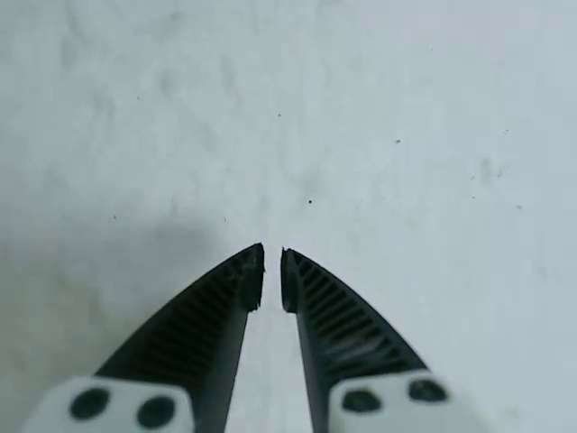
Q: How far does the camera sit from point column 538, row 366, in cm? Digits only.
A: 21
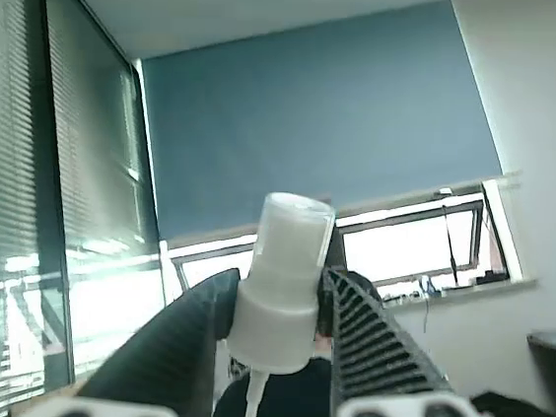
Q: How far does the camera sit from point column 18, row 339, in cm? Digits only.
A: 118
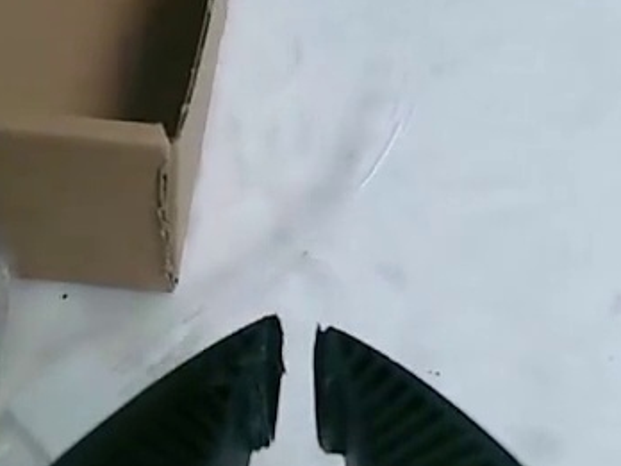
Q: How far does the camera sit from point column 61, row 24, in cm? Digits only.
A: 22
